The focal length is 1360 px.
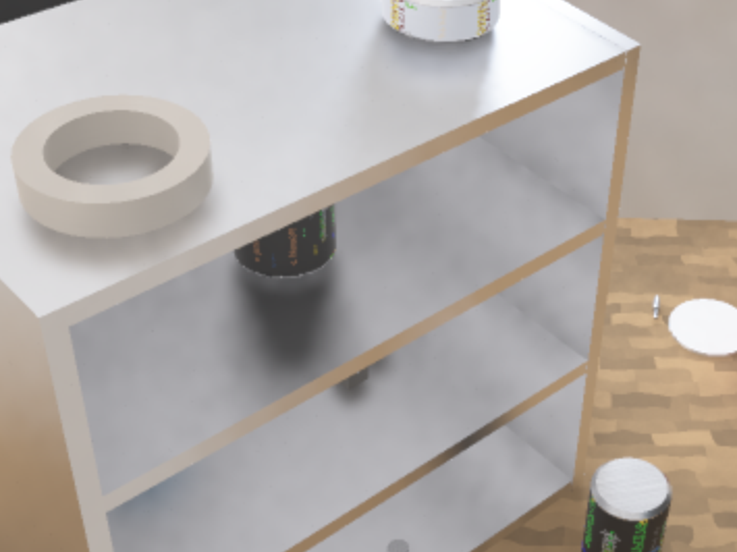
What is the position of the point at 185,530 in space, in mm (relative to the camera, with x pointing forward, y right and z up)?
(1001, -129, -182)

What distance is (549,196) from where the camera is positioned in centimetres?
105.8

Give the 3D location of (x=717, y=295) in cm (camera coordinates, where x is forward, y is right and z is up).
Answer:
(144.2, 37.7, -2.2)

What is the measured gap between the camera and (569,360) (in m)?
1.130

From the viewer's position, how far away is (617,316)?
1418 millimetres

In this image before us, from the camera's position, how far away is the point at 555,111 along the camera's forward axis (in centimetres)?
102.9

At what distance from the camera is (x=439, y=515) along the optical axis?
119.7 cm

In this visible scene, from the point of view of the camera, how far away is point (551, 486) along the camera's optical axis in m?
1.220

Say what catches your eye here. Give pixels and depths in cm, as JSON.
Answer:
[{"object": "coaster", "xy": [711, 328], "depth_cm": 139.5}]

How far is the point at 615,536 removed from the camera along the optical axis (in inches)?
42.21

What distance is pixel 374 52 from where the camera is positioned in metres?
0.935
